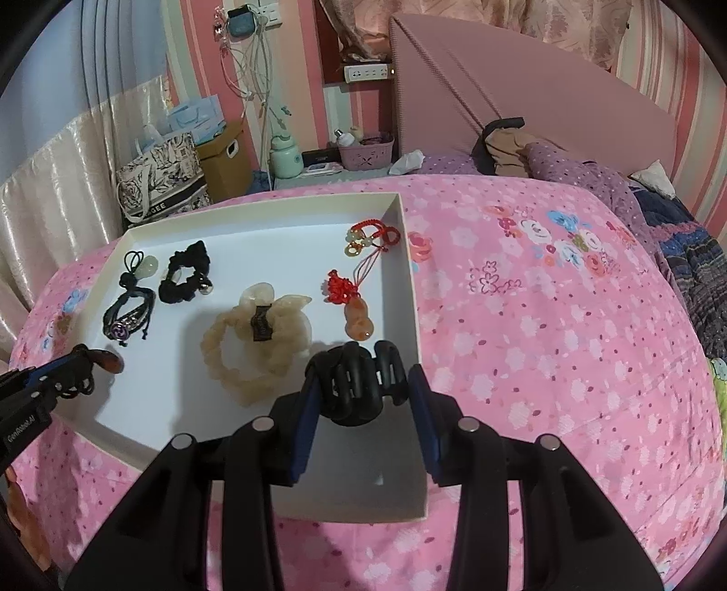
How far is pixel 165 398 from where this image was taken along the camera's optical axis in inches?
6.43

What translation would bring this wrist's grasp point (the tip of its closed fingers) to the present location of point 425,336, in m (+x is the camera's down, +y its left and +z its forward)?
(-0.011, -0.040, 0.056)

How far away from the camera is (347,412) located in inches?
4.04

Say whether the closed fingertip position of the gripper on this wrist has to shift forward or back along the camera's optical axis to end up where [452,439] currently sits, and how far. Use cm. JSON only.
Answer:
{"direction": "back", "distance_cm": 6.0}

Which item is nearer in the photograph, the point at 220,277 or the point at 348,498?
the point at 348,498

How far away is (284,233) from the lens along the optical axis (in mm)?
256

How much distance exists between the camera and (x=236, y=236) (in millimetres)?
261

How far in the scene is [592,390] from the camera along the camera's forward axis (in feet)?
0.47

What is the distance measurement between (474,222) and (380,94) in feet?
2.82

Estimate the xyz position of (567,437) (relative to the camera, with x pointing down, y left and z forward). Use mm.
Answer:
(90, -131, 129)

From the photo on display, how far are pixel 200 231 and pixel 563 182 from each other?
0.81 metres

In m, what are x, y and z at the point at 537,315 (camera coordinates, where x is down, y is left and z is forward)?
(0.013, -0.129, 0.180)

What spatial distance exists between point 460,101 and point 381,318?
895 mm

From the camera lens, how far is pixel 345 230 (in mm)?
253

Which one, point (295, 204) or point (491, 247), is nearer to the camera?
point (491, 247)

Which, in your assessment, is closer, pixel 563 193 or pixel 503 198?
pixel 503 198

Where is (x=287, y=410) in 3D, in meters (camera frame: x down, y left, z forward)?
(0.035, 0.024, 0.082)

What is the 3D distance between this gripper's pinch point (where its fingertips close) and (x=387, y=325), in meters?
0.07

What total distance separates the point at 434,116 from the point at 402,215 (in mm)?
780

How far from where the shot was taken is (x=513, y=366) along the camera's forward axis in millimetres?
162

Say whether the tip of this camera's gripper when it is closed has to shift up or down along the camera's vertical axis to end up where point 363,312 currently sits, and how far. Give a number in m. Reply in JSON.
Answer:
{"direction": "up", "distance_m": 0.027}

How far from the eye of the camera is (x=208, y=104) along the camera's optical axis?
674 millimetres

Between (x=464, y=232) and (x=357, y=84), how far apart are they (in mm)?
861

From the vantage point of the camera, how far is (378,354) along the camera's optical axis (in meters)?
0.12

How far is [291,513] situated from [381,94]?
1086 mm

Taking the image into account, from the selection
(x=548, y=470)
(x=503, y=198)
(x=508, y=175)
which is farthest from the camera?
(x=508, y=175)

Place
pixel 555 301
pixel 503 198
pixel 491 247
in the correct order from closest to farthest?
1. pixel 555 301
2. pixel 491 247
3. pixel 503 198
